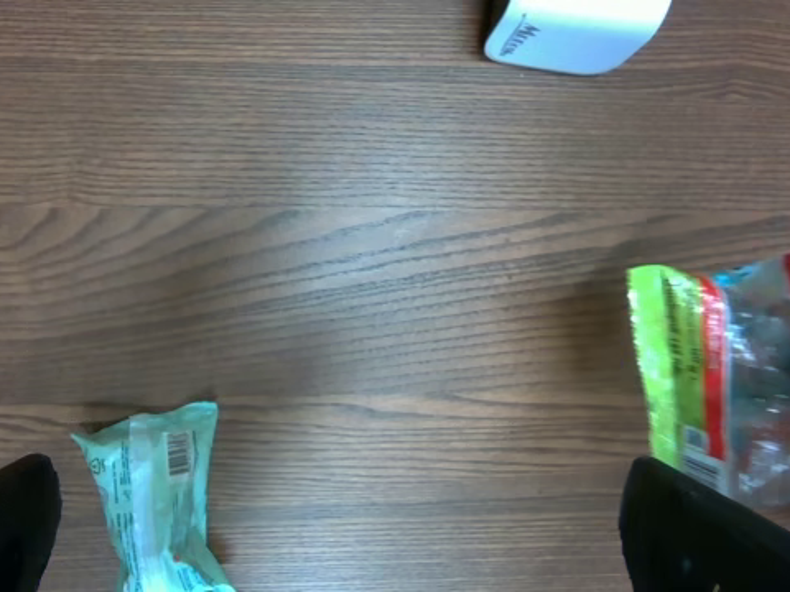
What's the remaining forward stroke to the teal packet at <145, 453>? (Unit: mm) Looks like 166 millimetres.
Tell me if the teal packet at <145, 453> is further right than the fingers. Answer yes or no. No
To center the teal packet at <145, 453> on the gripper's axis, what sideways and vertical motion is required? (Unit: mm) It's 108 millimetres left and 144 millimetres down.
